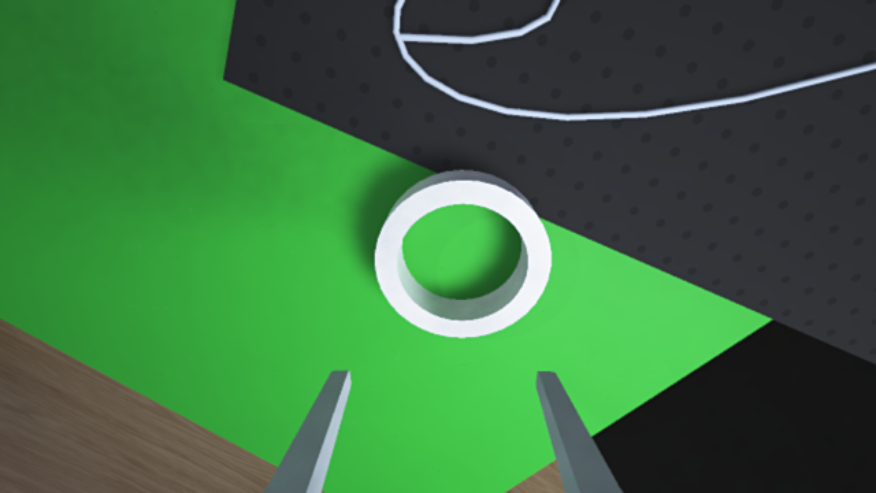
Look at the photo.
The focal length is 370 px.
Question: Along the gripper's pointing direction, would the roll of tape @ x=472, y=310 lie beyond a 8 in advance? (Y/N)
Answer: N

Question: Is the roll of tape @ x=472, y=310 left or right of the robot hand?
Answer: Right

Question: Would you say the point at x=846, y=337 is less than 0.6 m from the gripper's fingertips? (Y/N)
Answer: Y

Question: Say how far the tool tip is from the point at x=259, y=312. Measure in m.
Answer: About 0.182 m

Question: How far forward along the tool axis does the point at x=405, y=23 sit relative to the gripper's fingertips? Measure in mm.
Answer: About 110 mm

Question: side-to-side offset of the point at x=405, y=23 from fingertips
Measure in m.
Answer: Left: 0.019 m

